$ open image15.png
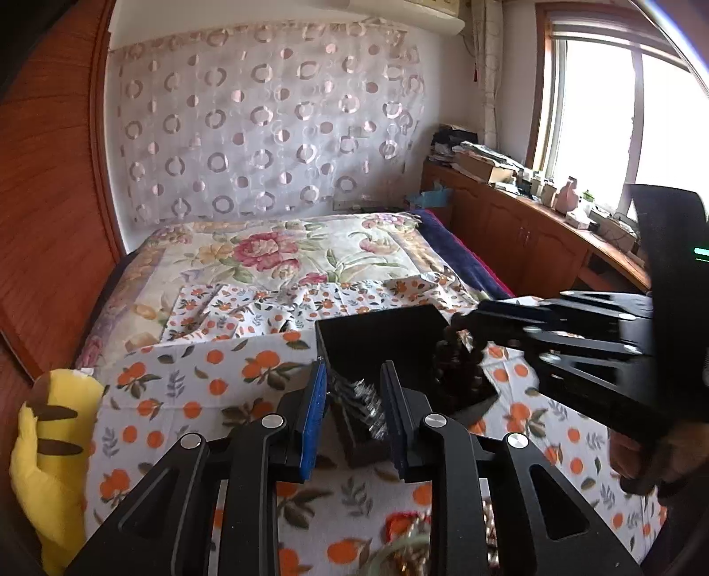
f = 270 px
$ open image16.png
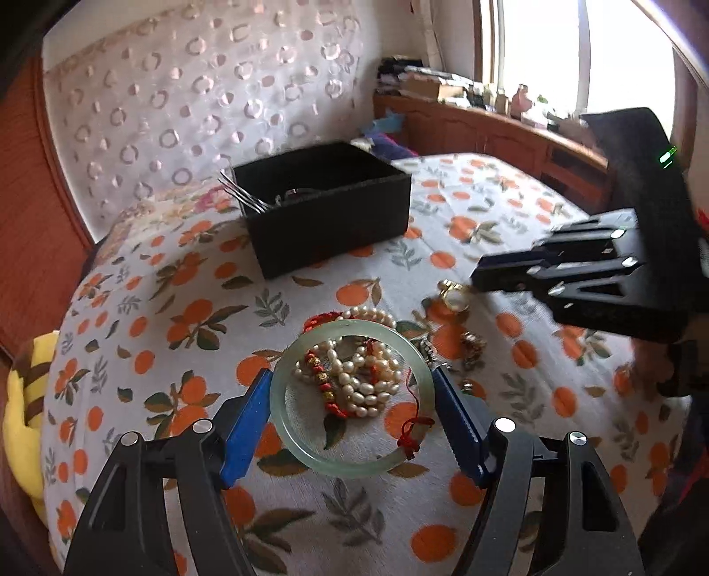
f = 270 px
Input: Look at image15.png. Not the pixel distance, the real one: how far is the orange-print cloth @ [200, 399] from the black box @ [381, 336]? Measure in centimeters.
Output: 20 centimetres
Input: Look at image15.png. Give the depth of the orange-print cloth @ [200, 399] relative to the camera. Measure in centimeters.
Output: 23 centimetres
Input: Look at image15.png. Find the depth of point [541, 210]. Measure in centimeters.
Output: 116 centimetres
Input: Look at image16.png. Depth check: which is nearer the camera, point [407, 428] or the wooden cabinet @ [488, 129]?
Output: Point [407, 428]
